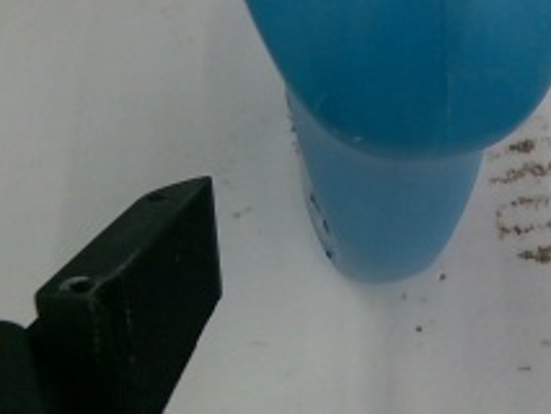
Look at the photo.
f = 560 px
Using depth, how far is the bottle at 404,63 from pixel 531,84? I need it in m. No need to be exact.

0.02 meters

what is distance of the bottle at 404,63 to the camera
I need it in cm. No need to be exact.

7 centimeters

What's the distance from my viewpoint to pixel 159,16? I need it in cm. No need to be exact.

26 centimeters

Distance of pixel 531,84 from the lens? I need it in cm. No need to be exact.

7 centimeters

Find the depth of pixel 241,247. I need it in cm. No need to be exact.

22 centimeters

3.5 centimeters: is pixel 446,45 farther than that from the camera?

Yes

